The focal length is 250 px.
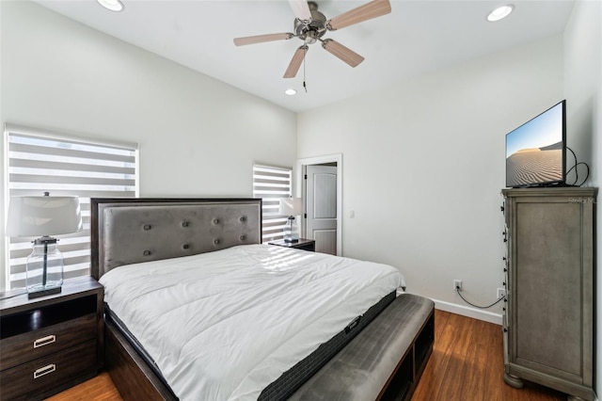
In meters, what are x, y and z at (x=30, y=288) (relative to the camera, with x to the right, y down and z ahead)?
(-1.93, 0.63, 1.78)

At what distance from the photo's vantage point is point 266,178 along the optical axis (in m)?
4.09

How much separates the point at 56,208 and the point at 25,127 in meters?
0.80

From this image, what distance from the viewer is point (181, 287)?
169 cm

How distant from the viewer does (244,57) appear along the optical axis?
283 centimetres

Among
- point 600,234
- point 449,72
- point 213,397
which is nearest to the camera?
point 213,397

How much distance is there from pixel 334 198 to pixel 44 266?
160 inches

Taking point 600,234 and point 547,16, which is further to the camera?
point 547,16

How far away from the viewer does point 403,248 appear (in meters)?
3.37

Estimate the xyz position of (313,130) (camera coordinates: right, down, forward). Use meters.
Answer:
(0.22, -1.23, 4.36)

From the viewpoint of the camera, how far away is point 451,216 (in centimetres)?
298

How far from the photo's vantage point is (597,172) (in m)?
1.59

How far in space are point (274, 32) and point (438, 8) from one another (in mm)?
1436

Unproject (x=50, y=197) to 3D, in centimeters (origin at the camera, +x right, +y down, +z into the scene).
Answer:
(-178, -2, 177)

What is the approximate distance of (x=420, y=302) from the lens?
2092 millimetres

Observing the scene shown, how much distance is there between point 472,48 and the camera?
2.64 metres

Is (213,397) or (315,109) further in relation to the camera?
(315,109)

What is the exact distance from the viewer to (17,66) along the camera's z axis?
6.43ft

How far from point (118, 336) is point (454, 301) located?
336cm

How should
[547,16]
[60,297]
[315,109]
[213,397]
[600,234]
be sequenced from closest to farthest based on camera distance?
1. [213,397]
2. [600,234]
3. [60,297]
4. [547,16]
5. [315,109]

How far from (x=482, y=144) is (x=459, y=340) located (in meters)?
2.07

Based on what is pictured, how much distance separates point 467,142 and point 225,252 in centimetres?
308

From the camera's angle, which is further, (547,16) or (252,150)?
(252,150)
